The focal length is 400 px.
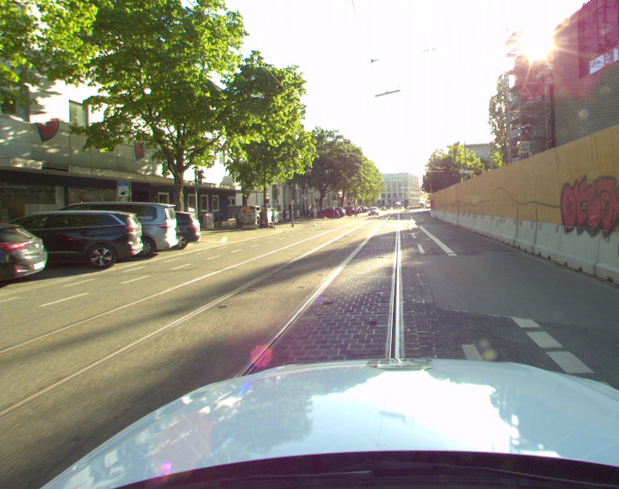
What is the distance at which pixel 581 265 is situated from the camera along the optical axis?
813 centimetres

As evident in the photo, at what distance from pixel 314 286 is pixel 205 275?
135 inches

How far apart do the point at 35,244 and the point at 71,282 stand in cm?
116

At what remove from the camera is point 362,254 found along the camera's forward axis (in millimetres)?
12724

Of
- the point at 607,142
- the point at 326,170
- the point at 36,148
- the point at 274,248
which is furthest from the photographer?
the point at 326,170

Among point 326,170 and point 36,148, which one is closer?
point 36,148

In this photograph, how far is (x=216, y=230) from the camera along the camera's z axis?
105ft

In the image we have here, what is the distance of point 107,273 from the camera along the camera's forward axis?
13.0m

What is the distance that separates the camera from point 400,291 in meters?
7.08

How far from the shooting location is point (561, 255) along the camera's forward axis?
919 cm

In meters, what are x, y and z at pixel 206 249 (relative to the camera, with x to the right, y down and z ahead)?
(-4.15, 0.14, 18.69)

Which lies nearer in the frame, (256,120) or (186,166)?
(256,120)

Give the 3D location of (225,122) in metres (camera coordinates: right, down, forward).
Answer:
(-3.48, -5.29, 18.44)

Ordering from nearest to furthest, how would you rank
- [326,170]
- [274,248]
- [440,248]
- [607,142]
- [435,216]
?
1. [607,142]
2. [440,248]
3. [274,248]
4. [435,216]
5. [326,170]

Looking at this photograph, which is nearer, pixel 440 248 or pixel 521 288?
pixel 521 288

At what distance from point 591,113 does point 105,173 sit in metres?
36.4

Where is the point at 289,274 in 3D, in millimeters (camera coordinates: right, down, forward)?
(-364, 659, 9679)

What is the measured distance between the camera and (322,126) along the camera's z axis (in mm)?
53568

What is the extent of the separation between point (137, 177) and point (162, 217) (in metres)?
8.57

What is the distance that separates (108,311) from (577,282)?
27.1 ft

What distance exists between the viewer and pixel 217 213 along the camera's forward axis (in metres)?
35.9

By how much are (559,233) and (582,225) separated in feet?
4.50

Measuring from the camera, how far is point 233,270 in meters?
10.9
